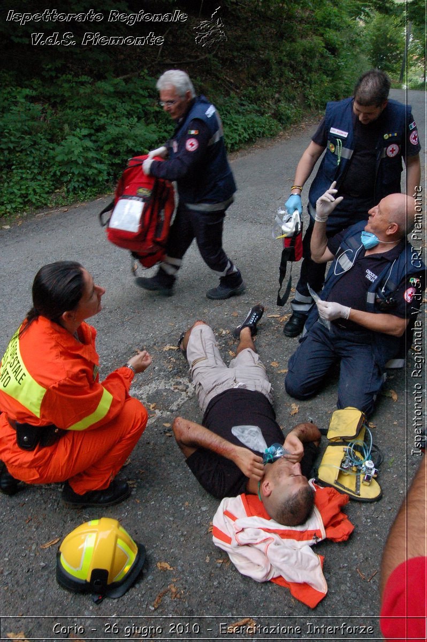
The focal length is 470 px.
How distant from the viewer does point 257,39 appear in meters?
12.2

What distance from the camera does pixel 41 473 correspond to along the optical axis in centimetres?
251

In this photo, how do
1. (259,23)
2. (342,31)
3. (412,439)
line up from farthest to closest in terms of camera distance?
(342,31)
(259,23)
(412,439)

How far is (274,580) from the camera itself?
241cm

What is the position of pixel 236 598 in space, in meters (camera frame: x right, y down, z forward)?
(0.12, 1.41, 2.37)

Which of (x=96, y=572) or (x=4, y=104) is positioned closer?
(x=96, y=572)

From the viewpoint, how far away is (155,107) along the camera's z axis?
348 inches

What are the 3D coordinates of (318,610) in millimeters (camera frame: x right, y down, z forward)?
(517, 1432, 2316)

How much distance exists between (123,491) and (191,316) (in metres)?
2.05

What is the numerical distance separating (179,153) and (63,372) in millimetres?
2448

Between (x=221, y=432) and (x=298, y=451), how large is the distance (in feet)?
1.66

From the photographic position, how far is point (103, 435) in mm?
2629

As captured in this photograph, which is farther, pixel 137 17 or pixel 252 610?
pixel 137 17

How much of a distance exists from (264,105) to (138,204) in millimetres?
8539

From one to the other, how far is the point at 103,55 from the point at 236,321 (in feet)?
23.1

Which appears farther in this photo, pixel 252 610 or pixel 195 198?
pixel 195 198

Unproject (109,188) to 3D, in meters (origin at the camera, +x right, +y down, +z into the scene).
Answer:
(-1.73, -2.21, 7.80)

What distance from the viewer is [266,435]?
2.89 m

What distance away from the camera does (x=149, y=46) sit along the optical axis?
33.1 ft

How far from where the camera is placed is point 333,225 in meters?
3.87

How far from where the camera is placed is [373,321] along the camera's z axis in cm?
322

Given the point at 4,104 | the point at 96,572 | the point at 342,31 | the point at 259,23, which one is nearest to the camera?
the point at 96,572

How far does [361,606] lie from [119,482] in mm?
1486
